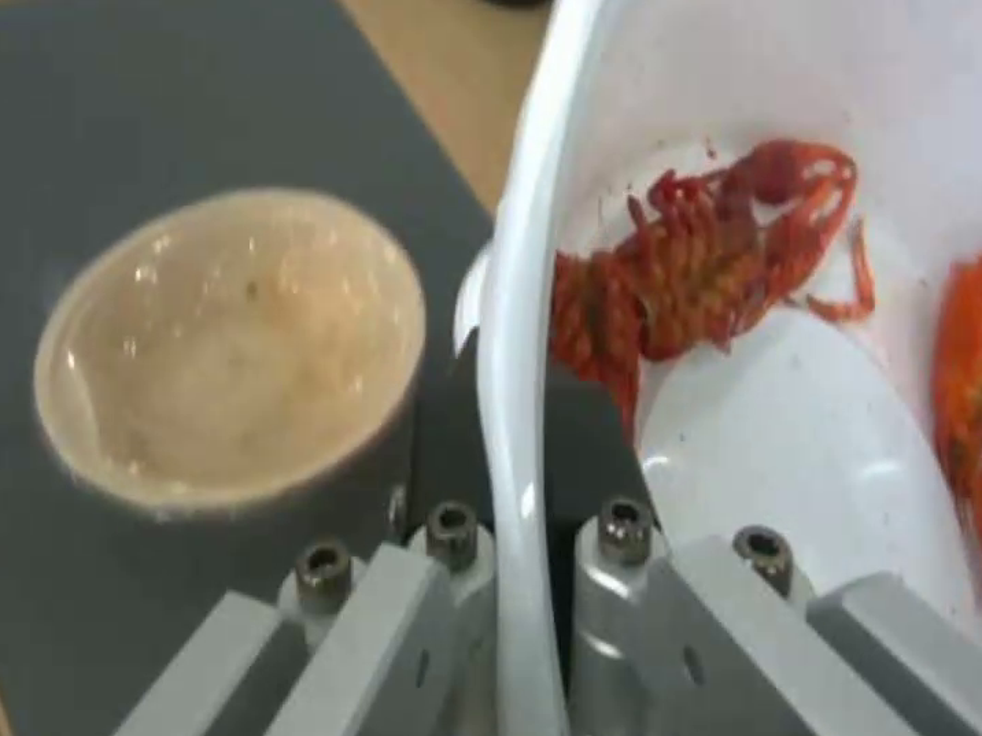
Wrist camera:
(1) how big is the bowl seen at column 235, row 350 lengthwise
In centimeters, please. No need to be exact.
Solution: 21 cm
